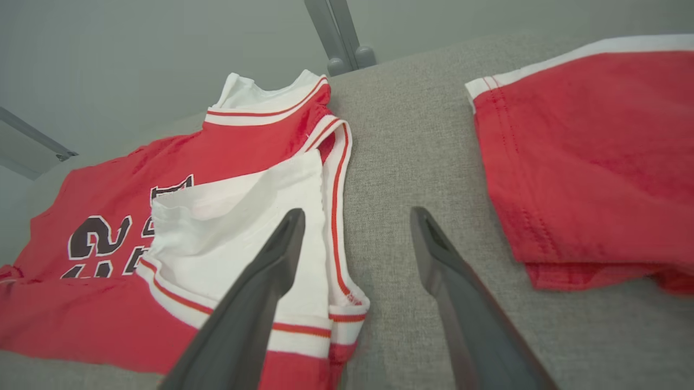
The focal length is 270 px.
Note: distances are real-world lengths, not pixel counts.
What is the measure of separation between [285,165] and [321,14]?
15.73 inches

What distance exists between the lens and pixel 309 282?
0.147 meters

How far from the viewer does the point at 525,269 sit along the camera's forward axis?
127 mm

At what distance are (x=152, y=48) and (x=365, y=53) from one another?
427mm

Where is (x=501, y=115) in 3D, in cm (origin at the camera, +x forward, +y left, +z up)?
(15.8, -9.2, 4.6)

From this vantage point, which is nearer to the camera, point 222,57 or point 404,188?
point 404,188

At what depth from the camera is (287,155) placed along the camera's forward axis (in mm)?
215

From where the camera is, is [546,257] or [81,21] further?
[81,21]

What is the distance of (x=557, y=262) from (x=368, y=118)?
0.528 feet

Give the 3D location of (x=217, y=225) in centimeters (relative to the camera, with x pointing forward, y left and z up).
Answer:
(18.1, 8.8, -2.3)

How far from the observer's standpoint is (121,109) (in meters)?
0.653

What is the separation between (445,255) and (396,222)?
82 mm

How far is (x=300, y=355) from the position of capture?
124 millimetres

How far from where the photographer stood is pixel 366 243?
160mm

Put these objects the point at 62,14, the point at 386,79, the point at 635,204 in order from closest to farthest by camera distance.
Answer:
the point at 635,204
the point at 386,79
the point at 62,14

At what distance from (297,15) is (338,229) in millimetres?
457

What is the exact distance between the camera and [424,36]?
0.492m

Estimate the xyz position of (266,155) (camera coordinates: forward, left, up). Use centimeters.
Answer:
(22.5, 6.8, 3.1)

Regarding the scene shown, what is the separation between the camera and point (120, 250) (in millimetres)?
221

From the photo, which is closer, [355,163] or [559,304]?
[559,304]

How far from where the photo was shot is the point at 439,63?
241 millimetres

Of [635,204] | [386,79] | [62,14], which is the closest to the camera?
[635,204]

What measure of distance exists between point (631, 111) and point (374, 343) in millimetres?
158
